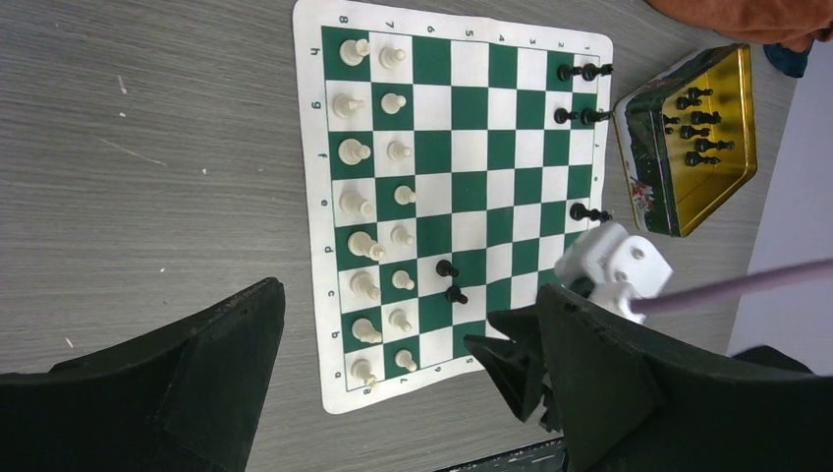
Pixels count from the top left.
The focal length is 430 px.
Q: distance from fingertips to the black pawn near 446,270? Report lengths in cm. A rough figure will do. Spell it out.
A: twenty-four centimetres
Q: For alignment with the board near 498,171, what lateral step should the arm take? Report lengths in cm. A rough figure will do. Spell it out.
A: right by eight centimetres
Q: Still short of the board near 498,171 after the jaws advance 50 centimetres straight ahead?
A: nope
